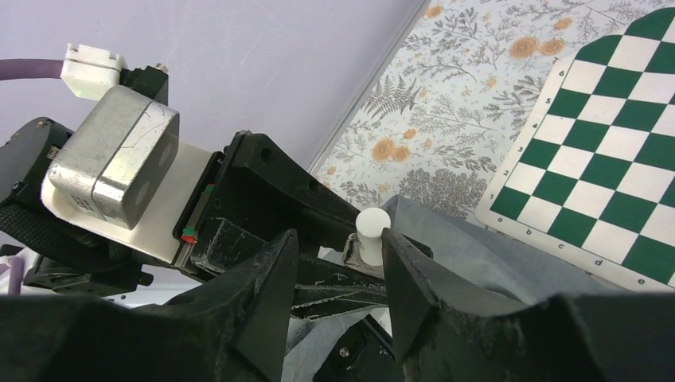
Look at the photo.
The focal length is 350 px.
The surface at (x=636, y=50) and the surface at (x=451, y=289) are 500 millimeters apart.
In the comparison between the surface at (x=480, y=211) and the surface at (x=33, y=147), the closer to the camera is the surface at (x=33, y=147).
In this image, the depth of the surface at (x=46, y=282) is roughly 245 millimeters.
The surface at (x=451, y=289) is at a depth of 80 millimeters.
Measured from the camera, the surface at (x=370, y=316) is 508 millimeters away.
